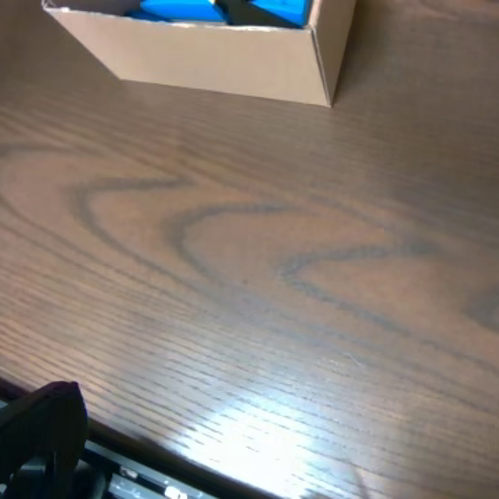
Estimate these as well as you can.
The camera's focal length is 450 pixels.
<question>How far does the TCP still need to travel forward to reach the level of the box at (272, 63)?</question>
<answer>10.0 in</answer>
<question>Give the two-axis move, ignoring depth, that centers the gripper on the box at (272, 63).</question>
<answer>left by 0.6 in, up by 2.3 in</answer>
